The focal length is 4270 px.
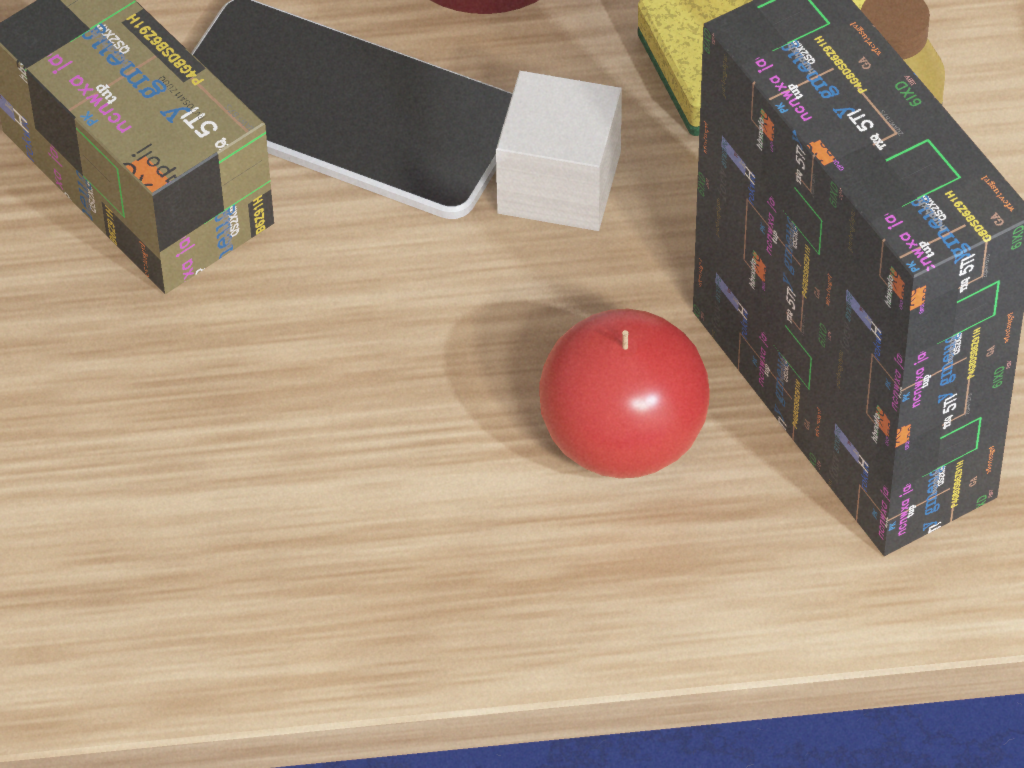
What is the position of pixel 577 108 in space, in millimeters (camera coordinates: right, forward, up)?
(30, 1921, 124)

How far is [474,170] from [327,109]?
0.077 meters

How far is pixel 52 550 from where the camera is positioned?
1.842m

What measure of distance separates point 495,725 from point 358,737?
5.8cm

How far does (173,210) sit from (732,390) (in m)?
0.259

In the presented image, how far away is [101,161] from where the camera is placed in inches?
74.47

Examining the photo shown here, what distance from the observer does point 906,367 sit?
172.3cm

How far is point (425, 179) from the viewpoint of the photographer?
194.9 cm

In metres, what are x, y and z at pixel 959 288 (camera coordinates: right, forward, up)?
(0.178, 1.699, 0.038)

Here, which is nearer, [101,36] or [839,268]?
[839,268]

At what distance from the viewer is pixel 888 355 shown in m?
1.731

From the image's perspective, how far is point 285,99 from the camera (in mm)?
1977

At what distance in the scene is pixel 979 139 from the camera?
6.460 feet

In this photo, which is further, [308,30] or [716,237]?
[308,30]

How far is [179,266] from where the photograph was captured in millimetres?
1914

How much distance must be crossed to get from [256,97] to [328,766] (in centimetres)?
79.9

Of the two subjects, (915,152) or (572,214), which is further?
(572,214)
